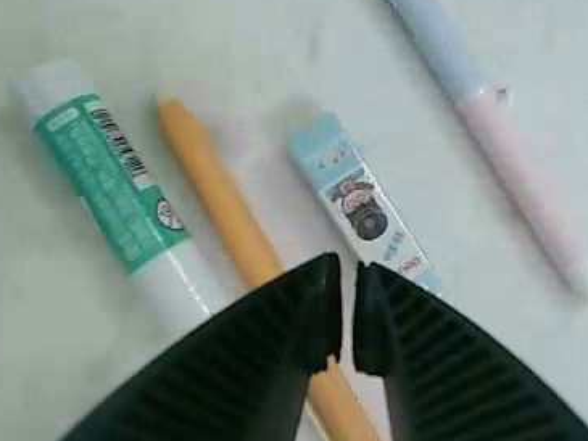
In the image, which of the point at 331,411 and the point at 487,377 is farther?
the point at 331,411

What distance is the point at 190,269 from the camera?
0.196 meters

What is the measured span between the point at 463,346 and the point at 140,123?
0.128 meters

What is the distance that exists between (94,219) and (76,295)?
0.026 m

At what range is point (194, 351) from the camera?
112 mm

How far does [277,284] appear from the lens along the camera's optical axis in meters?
0.130

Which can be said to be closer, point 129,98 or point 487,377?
point 487,377

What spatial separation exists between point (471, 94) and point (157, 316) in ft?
0.348

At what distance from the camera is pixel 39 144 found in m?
0.208

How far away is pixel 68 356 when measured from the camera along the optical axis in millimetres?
210

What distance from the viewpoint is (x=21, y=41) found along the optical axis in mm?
207

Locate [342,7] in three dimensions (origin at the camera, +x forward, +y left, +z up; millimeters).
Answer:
(207, -14, 62)

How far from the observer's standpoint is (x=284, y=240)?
0.209m

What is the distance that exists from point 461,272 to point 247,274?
0.061 metres

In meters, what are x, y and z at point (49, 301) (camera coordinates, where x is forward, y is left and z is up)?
(0.210, 0.066, -0.022)

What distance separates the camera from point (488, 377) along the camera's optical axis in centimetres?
10.2

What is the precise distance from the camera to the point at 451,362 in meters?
0.106

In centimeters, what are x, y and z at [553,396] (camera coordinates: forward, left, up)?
(9.6, -3.4, -2.4)

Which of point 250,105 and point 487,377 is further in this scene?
point 250,105

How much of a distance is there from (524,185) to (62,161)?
0.126 meters

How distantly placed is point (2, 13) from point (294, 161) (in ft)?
0.294
